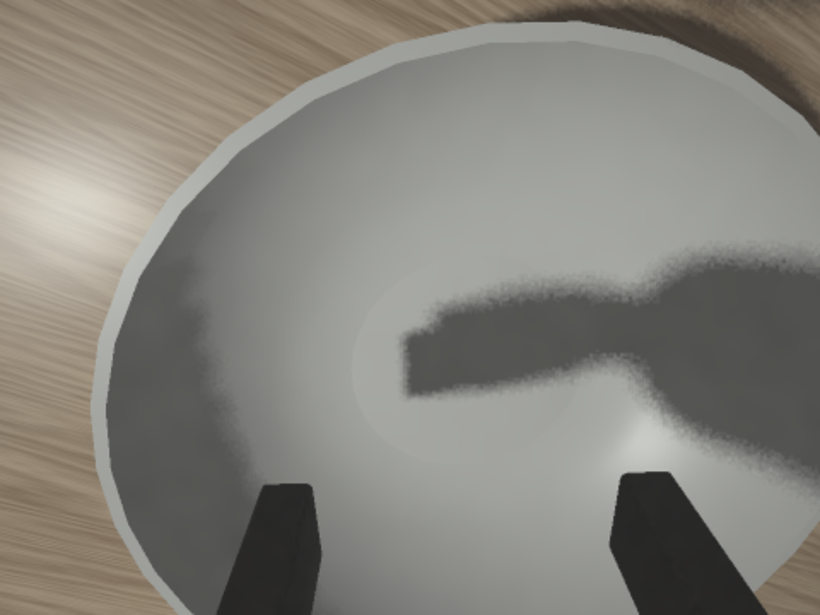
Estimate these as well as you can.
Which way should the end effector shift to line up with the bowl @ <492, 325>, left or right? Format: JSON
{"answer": "right"}
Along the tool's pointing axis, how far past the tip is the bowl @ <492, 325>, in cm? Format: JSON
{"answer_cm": 5.8}
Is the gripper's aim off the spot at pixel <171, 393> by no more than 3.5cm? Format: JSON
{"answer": false}
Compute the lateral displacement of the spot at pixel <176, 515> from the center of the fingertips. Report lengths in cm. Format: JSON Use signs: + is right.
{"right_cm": -7.3}
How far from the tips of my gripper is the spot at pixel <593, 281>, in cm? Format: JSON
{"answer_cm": 8.1}
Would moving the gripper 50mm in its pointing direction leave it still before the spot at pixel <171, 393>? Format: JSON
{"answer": false}
